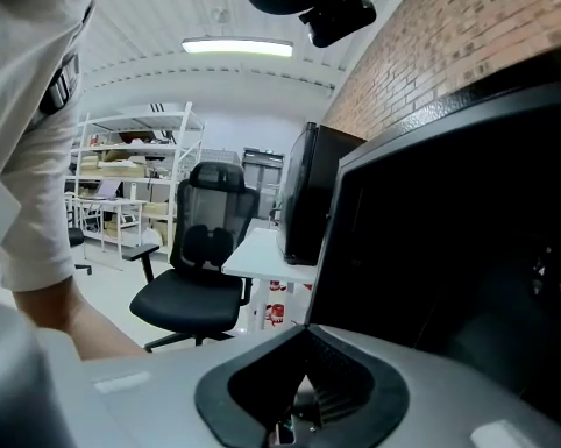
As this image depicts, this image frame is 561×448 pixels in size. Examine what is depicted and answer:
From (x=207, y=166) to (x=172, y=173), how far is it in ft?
4.046

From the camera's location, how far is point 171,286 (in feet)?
2.631

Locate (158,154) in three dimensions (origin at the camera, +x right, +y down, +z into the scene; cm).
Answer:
(-180.1, -103.4, 232.4)

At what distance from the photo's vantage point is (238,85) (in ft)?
7.657

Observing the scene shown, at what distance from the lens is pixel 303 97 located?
2342 millimetres

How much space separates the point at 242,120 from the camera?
3.836 m

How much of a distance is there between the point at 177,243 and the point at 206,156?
107.87 inches

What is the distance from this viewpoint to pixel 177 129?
2358 millimetres

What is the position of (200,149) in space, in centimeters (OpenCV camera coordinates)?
(-115.6, -106.7, 239.9)

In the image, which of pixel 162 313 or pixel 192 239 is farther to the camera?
pixel 192 239

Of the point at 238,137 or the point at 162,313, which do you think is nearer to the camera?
the point at 162,313

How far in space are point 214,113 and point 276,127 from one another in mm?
1526

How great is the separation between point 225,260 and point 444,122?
1111 millimetres

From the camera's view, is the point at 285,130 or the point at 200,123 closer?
the point at 200,123

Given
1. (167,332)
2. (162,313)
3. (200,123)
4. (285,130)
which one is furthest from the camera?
(285,130)

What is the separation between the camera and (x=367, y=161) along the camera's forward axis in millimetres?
185

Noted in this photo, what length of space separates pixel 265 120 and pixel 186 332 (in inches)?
167.09

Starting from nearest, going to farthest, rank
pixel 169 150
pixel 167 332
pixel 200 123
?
pixel 167 332, pixel 169 150, pixel 200 123

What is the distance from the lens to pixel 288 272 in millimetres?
506

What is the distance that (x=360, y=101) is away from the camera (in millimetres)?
1122

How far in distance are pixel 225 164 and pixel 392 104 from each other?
960 mm

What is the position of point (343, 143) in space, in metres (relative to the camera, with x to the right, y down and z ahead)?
(0.201, -0.269, 0.532)

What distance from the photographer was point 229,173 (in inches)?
39.94
